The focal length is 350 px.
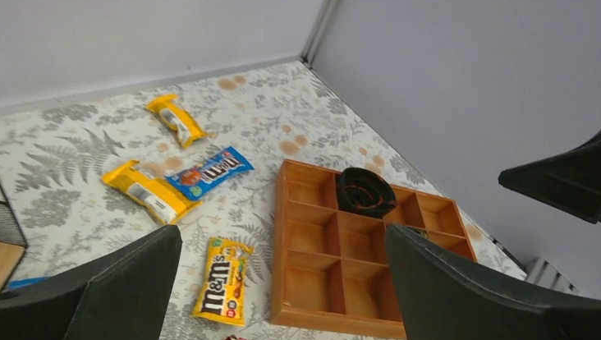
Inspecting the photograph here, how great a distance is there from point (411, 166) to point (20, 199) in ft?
2.330

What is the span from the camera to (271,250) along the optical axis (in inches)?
20.61

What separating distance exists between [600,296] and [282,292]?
2.202ft

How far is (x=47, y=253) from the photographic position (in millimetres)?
409

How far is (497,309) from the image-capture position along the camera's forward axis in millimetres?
71

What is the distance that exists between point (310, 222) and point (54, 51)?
476 millimetres

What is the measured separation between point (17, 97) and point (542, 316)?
697 millimetres

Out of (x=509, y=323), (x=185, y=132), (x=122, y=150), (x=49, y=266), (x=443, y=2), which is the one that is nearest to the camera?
(x=509, y=323)

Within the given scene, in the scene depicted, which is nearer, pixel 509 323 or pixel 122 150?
pixel 509 323

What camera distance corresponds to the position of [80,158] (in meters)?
0.509

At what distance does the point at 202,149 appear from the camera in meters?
0.607

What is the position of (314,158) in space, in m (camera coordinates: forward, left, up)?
(0.699, -0.028, 0.023)

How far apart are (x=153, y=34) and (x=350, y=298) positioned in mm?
555

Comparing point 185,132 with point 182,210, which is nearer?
point 182,210

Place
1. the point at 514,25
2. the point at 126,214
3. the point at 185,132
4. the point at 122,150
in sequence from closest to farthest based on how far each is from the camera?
the point at 126,214 < the point at 122,150 < the point at 185,132 < the point at 514,25

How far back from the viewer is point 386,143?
828mm

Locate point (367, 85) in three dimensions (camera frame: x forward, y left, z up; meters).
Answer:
(0.897, -0.166, 0.210)

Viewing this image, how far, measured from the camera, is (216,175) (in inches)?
21.67

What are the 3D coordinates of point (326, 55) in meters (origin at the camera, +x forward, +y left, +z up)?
(0.953, -0.068, 0.304)

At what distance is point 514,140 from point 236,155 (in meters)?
0.546

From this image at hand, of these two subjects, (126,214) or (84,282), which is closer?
(84,282)

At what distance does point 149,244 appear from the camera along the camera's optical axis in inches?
4.46

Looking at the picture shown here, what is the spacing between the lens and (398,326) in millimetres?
466
